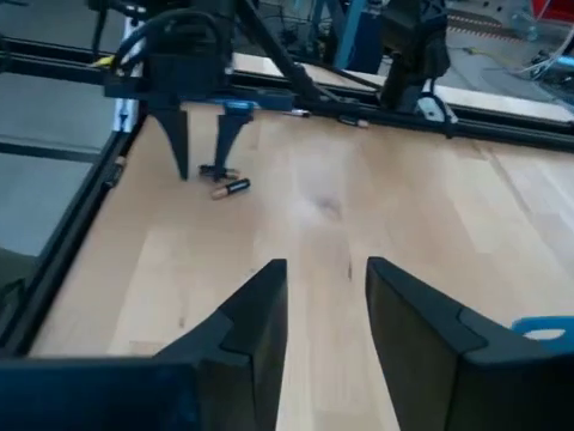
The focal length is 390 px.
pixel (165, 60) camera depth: 33 cm
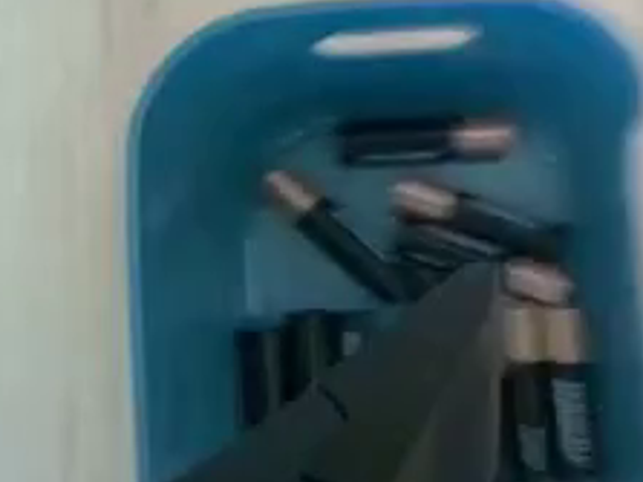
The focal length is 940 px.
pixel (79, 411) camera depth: 25 cm
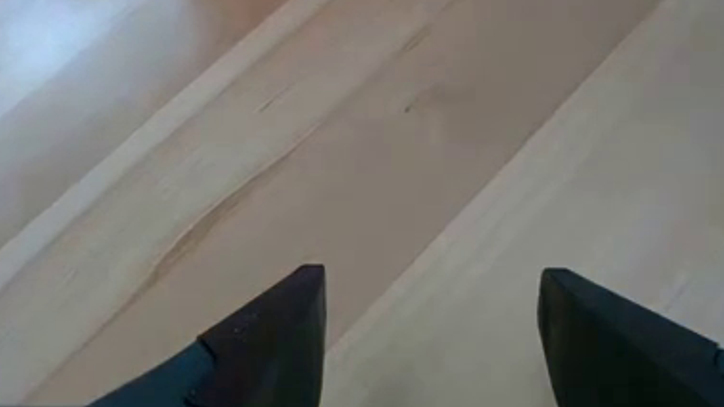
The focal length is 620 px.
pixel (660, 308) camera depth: 13 cm
